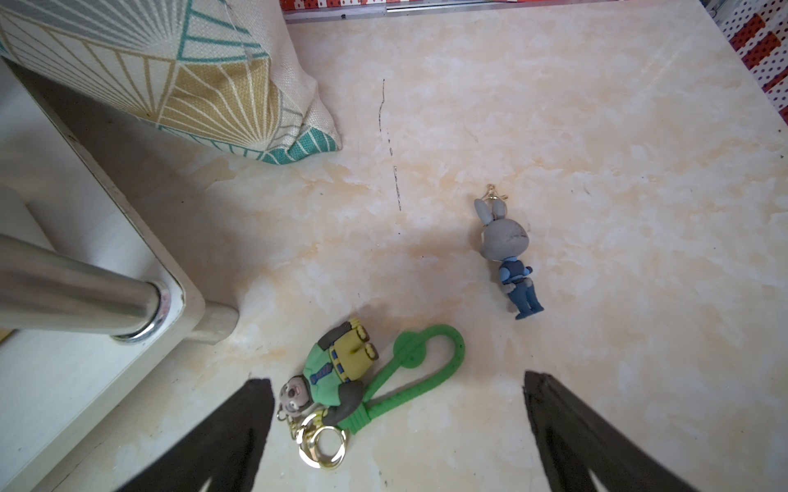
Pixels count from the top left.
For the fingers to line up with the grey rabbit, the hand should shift 0.07 metres right.
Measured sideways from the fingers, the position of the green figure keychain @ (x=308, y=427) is 0.06 metres left.
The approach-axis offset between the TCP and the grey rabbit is 0.11 metres.
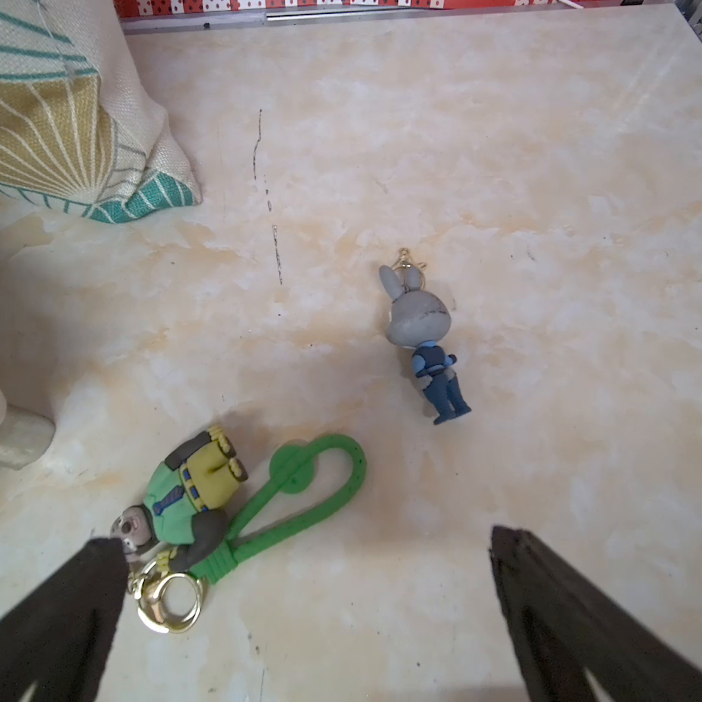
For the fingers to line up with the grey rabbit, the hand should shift 0.06 metres right.
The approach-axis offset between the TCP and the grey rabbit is 0.13 metres.
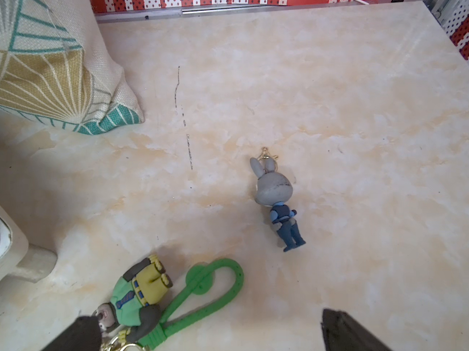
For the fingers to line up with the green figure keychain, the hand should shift 0.05 metres left.
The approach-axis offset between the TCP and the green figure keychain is 0.08 metres.
